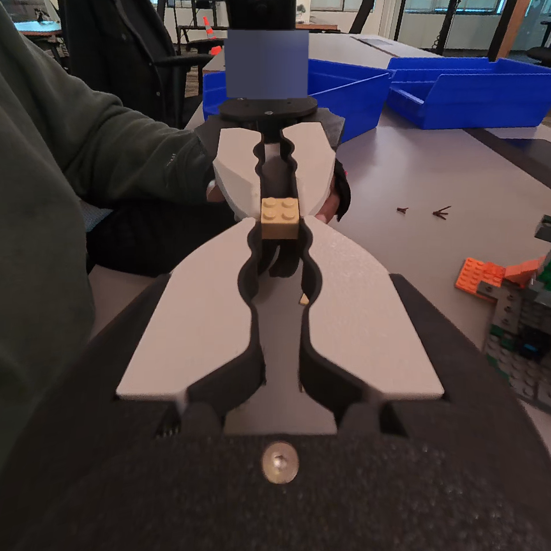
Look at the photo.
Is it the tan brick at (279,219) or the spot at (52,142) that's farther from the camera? the spot at (52,142)
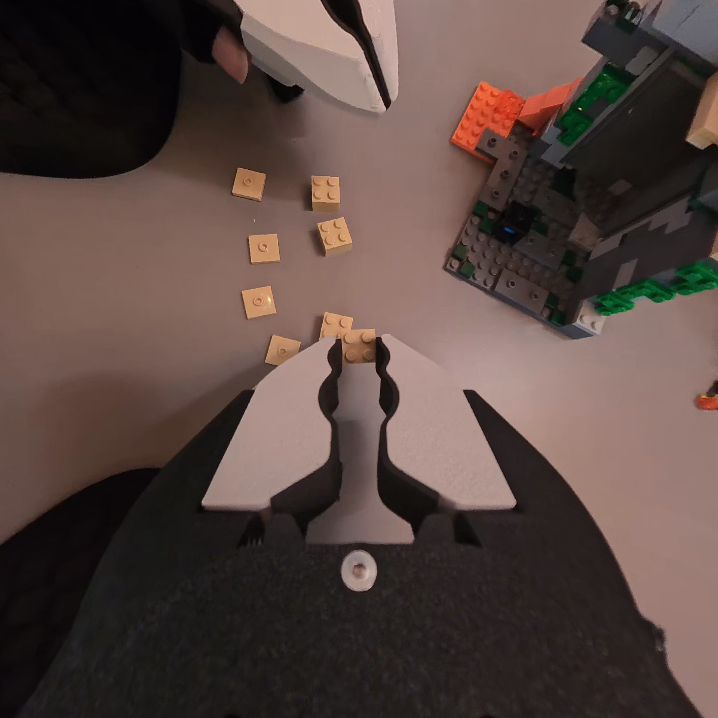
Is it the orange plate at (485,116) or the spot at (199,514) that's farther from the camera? the orange plate at (485,116)
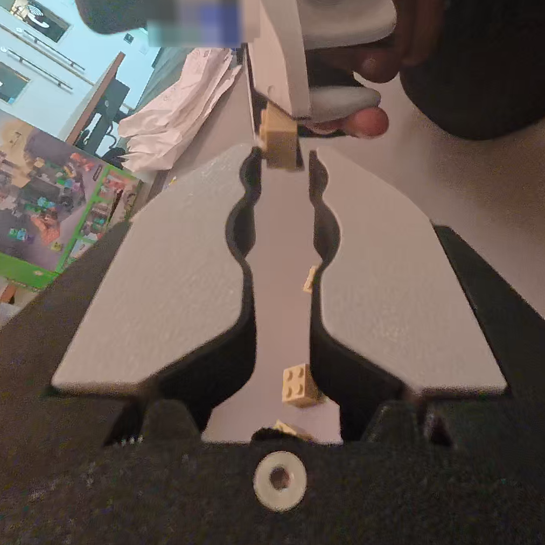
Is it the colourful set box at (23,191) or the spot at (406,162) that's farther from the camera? the colourful set box at (23,191)
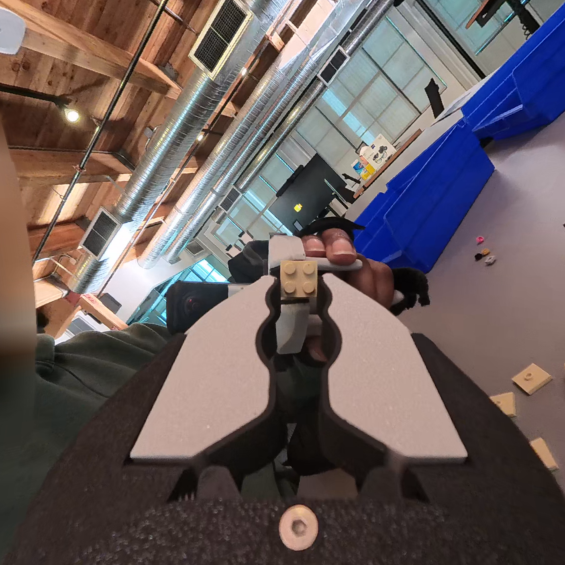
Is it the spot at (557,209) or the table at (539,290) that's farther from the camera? the spot at (557,209)
